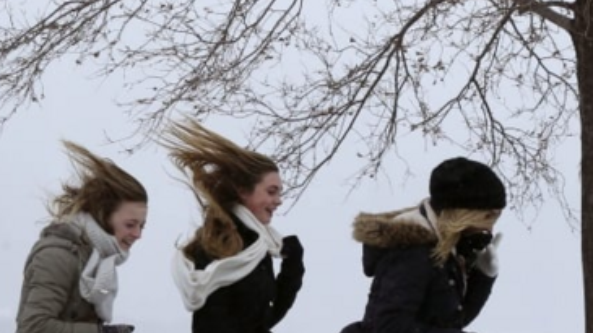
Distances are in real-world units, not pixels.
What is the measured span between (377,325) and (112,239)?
5.02ft

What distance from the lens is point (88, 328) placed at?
12.7 metres

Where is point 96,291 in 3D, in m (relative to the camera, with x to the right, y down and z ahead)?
(-0.86, 0.54, 12.81)

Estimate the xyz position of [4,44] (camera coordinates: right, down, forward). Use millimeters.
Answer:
(-1990, -830, 20399)

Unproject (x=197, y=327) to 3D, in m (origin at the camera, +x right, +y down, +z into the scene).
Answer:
(-0.42, 0.69, 12.78)

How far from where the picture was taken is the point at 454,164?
1249 cm

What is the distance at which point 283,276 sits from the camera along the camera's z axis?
1306cm

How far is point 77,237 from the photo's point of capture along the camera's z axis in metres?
12.9

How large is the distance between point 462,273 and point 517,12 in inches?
287

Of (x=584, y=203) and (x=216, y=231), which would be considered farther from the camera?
(x=584, y=203)

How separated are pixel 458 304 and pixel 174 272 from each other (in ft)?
4.39

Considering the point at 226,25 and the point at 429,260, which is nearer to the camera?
the point at 429,260

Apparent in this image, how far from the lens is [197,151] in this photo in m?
13.1

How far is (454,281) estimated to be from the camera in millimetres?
12478

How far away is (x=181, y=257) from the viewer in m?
12.9

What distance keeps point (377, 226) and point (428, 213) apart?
24 centimetres

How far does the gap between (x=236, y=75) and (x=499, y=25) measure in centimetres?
186

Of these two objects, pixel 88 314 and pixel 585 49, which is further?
pixel 585 49

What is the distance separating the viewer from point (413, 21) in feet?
69.1

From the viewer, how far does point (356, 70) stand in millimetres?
21389

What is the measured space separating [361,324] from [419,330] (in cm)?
58
